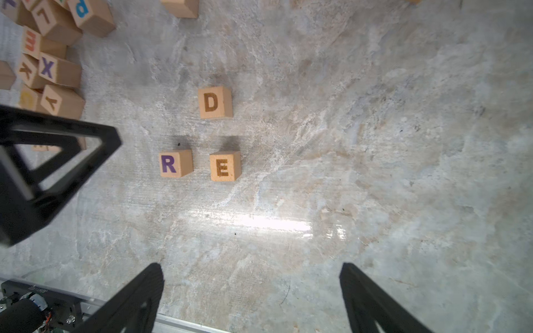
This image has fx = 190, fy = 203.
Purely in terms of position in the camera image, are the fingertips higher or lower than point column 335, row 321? Higher
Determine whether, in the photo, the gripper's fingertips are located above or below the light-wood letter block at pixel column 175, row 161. Below
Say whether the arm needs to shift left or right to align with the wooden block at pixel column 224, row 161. Left
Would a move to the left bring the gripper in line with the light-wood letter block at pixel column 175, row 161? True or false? True
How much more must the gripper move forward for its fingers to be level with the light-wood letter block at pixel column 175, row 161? 14.1cm
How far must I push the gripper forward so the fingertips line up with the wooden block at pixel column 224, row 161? 13.0cm
